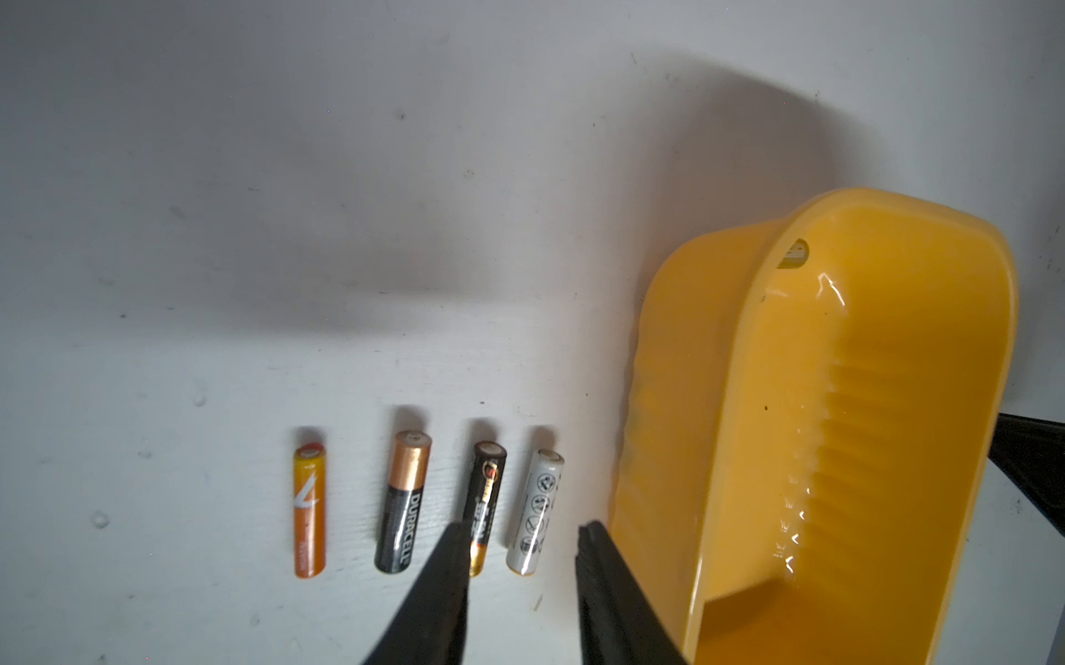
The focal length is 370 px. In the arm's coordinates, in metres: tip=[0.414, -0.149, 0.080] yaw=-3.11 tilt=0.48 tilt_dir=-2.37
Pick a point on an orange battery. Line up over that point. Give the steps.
Orange battery: at (308, 460)
Going straight down, the gripper lands at: (471, 433)
Gap right in the picture ≈ -0.058 m
Gap up in the picture ≈ 0.003 m
Picture right, in the arm's axes = (cos(yaw), sin(yaw)) = (cos(-3.11), sin(-3.11)) = (-1.000, -0.032)
Picture up, in the arm's axes = (-sin(yaw), cos(yaw)) = (0.032, -1.000)
Move = gap right * picture right + gap up * picture up = -0.058 * (-1.000, -0.032) + 0.003 * (0.032, -1.000) = (0.058, -0.001) m
Target = tip + move = (0.414, -0.149) + (0.058, -0.001) = (0.472, -0.150) m
Distance to move = sqrt(0.058^2 + (-0.001)^2) = 0.058 m
Lined up before moving (within 0.02 m)? 0.058 >= 0.02, so no
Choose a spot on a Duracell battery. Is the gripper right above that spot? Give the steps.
Duracell battery: at (412, 444)
Going straight down, the gripper lands at: (471, 433)
Gap right in the picture ≈ -0.024 m
Gap up in the picture ≈ 0.004 m
Picture right, in the arm's axes = (cos(yaw), sin(yaw)) = (cos(-3.11), sin(-3.11)) = (-1.000, -0.032)
Picture up, in the arm's axes = (-sin(yaw), cos(yaw)) = (0.032, -1.000)
Move = gap right * picture right + gap up * picture up = -0.024 * (-1.000, -0.032) + 0.004 * (0.032, -1.000) = (0.024, -0.003) m
Target = tip + move = (0.414, -0.149) + (0.024, -0.003) = (0.438, -0.152) m
Distance to move = sqrt(0.024^2 + (-0.003)^2) = 0.024 m
Lined up (within 0.02 m)? 0.024 >= 0.02, so no
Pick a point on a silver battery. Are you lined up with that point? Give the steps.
Silver battery: at (545, 469)
Going straight down, the gripper lands at: (471, 433)
Gap right in the picture ≈ 0.028 m
Gap up in the picture ≈ -0.015 m
Picture right, in the arm's axes = (cos(yaw), sin(yaw)) = (cos(-3.11), sin(-3.11)) = (-1.000, -0.032)
Picture up, in the arm's axes = (-sin(yaw), cos(yaw)) = (0.032, -1.000)
Move = gap right * picture right + gap up * picture up = 0.028 * (-1.000, -0.032) + (-0.015) * (0.032, -1.000) = (-0.028, 0.014) m
Target = tip + move = (0.414, -0.149) + (-0.028, 0.014) = (0.386, -0.135) m
Distance to move = sqrt((-0.028)^2 + 0.014^2) = 0.031 m
Lined up (within 0.02 m)? 0.031 >= 0.02, so no
